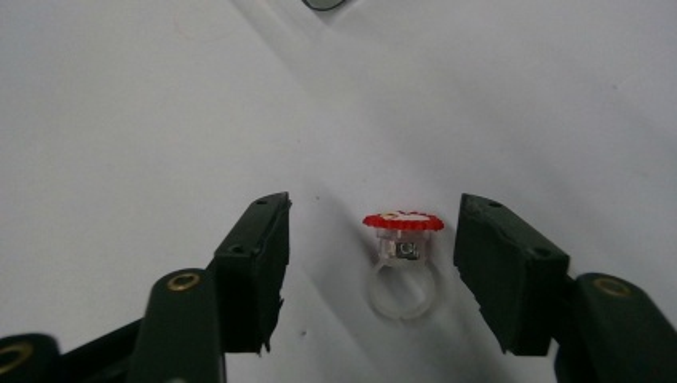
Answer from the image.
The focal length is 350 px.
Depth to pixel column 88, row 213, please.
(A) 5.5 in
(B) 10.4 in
A

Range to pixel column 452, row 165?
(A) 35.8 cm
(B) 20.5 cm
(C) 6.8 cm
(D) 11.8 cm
D

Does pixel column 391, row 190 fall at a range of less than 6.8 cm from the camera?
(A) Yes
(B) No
B

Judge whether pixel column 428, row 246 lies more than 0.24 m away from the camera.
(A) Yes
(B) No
B

